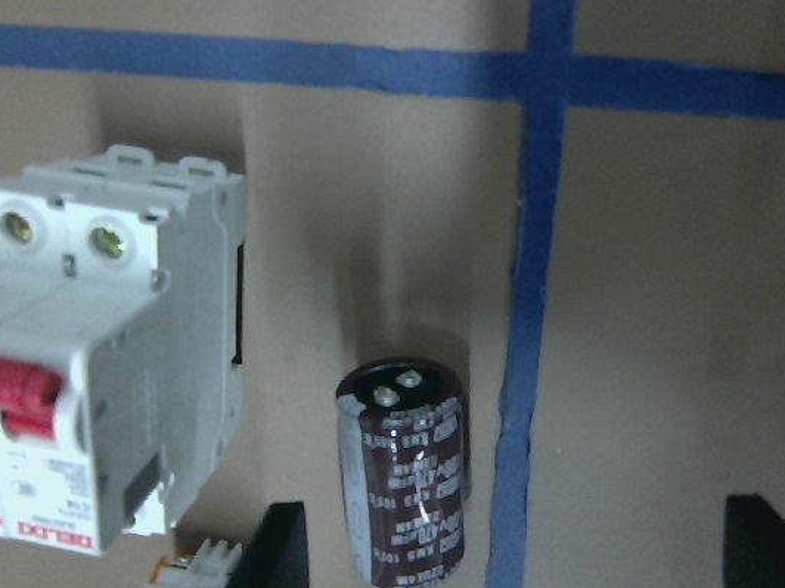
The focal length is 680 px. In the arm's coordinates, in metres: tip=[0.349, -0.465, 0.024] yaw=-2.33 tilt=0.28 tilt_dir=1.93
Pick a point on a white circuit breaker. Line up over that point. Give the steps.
White circuit breaker: pixel (101, 385)
Where the gripper would land: (514, 444)
Error right in the picture ≈ -0.069 m
Error up in the picture ≈ 0.051 m
Picture right, in the arm's axes = (cos(yaw), sin(yaw)) = (cos(-2.33), sin(-2.33)) = (-0.688, -0.725)
Picture up, in the arm's axes = (-sin(yaw), cos(yaw)) = (0.725, -0.688)
Move = error right * picture right + error up * picture up = -0.069 * (-0.688, -0.725) + 0.051 * (0.725, -0.688) = (0.084, 0.015) m
Goal = tip + move = (0.349, -0.465) + (0.084, 0.015) = (0.433, -0.450) m
Distance to move = sqrt(0.084^2 + 0.015^2) = 0.085 m
Lined up to begin with (within 0.02 m)? 0.085 >= 0.02, so no
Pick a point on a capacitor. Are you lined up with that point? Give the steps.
Capacitor: pixel (405, 473)
Where the gripper would land: (514, 444)
Error right in the picture ≈ -0.024 m
Error up in the picture ≈ 0.011 m, ignoring height (the point only appears below the landing spot because of the viewpoint)
Picture right, in the arm's axes = (cos(yaw), sin(yaw)) = (cos(-2.33), sin(-2.33)) = (-0.688, -0.725)
Picture up, in the arm's axes = (-sin(yaw), cos(yaw)) = (0.725, -0.688)
Move = error right * picture right + error up * picture up = -0.024 * (-0.688, -0.725) + 0.011 * (0.725, -0.688) = (0.024, 0.010) m
Goal = tip + move = (0.349, -0.465) + (0.024, 0.010) = (0.373, -0.455) m
Distance to move = sqrt(0.024^2 + 0.010^2) = 0.026 m
Lined up (within 0.02 m)? 0.026 >= 0.02, so no
